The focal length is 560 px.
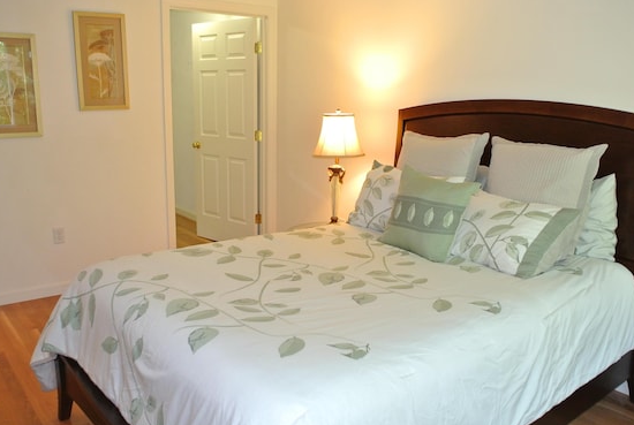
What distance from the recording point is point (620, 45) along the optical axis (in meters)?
2.64

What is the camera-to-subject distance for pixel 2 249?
3703 millimetres

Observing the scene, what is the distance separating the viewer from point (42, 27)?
11.9 feet

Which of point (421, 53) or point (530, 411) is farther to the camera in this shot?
point (421, 53)

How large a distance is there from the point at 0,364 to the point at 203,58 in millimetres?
3237

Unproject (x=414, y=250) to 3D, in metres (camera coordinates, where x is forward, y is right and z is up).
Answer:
(2.65, 0.46, -0.18)

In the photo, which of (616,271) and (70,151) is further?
(70,151)

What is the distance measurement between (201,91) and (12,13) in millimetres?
1954

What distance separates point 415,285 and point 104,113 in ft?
9.04

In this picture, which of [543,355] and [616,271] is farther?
[616,271]

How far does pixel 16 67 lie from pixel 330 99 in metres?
2.12

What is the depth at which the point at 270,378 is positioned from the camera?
58.3 inches

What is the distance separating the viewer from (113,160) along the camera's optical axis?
4.08m

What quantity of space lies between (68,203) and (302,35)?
7.08 feet

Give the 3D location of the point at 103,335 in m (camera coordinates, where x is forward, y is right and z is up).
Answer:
(2.06, -0.79, -0.46)

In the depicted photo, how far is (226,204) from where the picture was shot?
5.19 m

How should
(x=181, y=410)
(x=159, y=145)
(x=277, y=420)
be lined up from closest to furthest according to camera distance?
1. (x=277, y=420)
2. (x=181, y=410)
3. (x=159, y=145)

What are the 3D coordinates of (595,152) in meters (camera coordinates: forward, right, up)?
(2.54, 1.26, 0.27)

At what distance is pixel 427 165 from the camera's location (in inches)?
123

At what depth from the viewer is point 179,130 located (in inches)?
247

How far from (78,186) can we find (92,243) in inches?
17.0

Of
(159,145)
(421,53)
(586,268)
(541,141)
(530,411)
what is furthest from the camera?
(159,145)

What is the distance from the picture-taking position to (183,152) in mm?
6293
